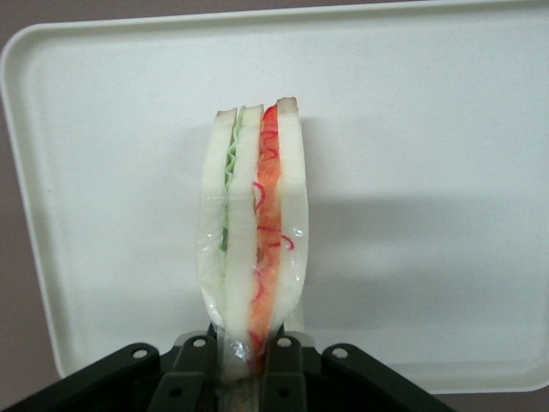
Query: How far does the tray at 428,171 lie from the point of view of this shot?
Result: The depth of the tray at 428,171 is 22.5 cm.
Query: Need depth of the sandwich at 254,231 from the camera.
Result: Judging by eye, the sandwich at 254,231 is 13.4 cm from the camera.
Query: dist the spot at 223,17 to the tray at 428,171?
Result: In the real scene, the spot at 223,17 and the tray at 428,171 are separated by 16.7 cm, point to point.
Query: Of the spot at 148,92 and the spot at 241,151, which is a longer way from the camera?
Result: Between the spot at 148,92 and the spot at 241,151, the more distant from the lens is the spot at 148,92.
